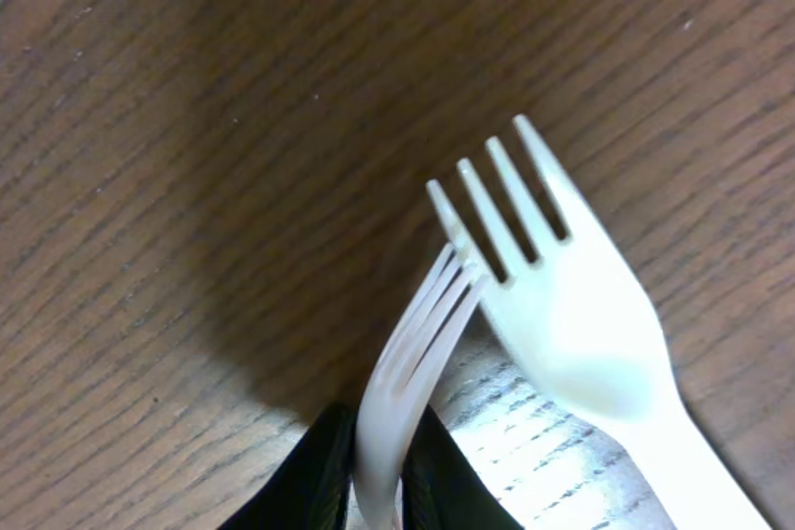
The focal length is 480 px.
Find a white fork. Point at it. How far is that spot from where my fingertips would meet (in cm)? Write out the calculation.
Where the fingertips would meet: pixel (374, 438), depth ~ 9.5 cm
White fork: pixel (571, 315), depth ~ 8.5 cm
Forward = object depth - fingertip depth = 8.5 - 9.5 = -1.0 cm
Right of the fingertips ~ 3.5 cm
Down from the fingertips ~ -2.5 cm
Total distance = sqrt(forward**2 + right**2 + down**2) = sqrt((-1.0)**2 + 3.5**2 + (-2.5)**2) = 4.4 cm
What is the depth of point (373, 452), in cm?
8.6
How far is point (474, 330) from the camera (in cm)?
8.8
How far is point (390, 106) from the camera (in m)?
0.080
